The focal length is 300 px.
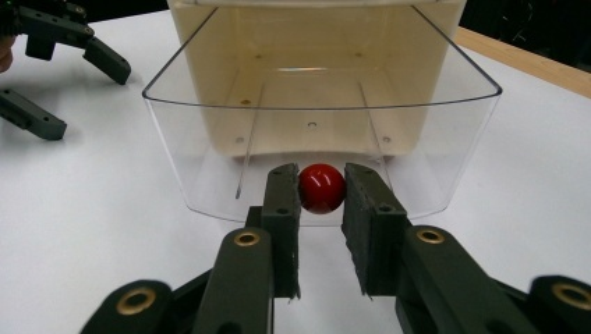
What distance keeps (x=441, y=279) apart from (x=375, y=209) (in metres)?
0.022

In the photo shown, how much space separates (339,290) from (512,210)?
114 mm

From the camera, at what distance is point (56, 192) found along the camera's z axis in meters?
0.191

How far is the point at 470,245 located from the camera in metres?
0.159

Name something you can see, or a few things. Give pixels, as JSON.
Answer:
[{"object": "clear drawer", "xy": [208, 139]}]

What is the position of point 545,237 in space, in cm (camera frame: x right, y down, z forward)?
(13.4, 3.8, 16.1)

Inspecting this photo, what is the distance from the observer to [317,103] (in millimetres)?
245

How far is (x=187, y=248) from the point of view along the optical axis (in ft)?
0.529

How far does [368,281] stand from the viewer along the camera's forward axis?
0.079 m

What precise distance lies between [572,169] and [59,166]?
345 mm

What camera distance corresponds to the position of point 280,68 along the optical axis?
28.6 centimetres

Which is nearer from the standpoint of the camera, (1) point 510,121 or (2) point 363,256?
(2) point 363,256

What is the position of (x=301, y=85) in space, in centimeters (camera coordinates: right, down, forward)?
(0.6, -7.1, 26.6)

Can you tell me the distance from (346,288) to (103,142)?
202mm

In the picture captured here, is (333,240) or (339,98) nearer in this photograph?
(333,240)

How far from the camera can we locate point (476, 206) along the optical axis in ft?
0.581

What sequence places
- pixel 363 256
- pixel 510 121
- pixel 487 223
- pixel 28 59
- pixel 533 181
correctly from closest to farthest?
pixel 363 256 < pixel 487 223 < pixel 533 181 < pixel 510 121 < pixel 28 59

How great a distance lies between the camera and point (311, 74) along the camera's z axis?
0.281m
